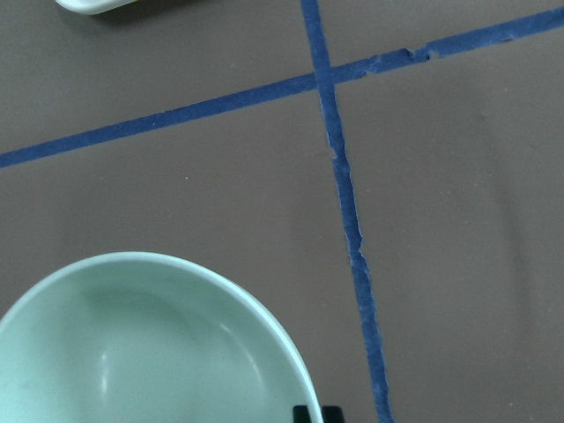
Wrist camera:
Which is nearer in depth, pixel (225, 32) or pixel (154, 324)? Pixel (154, 324) is in front.
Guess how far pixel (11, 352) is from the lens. Pixel (11, 352) sits about 6.9 inches away.
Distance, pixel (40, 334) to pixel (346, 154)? About 7.1 inches.
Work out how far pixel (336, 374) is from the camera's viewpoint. Somewhere near 9.7 inches.
